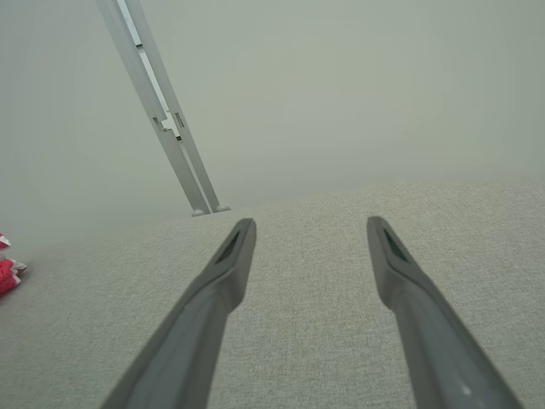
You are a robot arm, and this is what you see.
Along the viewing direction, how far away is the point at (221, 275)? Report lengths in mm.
82 mm
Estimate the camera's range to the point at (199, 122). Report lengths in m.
0.710 m
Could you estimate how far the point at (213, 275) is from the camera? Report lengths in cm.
8.3 cm
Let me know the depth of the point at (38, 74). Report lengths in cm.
67.3 cm
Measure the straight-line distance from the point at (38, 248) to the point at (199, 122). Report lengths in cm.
41.3 cm
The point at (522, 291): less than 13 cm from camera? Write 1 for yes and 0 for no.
0
